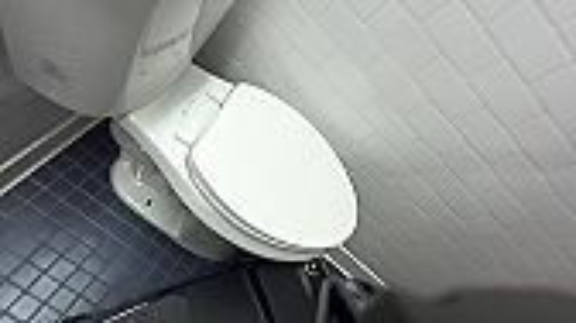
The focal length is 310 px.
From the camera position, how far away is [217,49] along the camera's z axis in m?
0.839

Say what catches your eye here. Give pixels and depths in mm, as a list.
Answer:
- white oval lid (276, 166): 705 mm
- toilet bowl (162, 201): 981 mm

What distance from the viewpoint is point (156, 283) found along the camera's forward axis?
0.895m

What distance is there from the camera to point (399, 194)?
93.5cm

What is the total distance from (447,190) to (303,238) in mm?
460

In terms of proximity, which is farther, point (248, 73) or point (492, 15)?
point (248, 73)

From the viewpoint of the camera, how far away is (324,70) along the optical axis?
0.757m

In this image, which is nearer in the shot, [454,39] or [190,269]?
[454,39]

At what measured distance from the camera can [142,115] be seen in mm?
609

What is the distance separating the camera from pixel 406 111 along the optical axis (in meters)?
0.744

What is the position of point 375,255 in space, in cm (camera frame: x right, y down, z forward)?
(35.8, 33.7, 119.9)

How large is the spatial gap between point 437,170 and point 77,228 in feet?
3.262

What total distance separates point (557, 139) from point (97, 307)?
115.6 cm

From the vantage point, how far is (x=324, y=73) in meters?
0.762

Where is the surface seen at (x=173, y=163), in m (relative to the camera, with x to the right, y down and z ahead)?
(-0.219, -0.013, 0.607)

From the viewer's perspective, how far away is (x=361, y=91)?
0.753 metres

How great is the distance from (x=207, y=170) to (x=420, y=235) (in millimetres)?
765

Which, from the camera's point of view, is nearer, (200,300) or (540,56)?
(540,56)
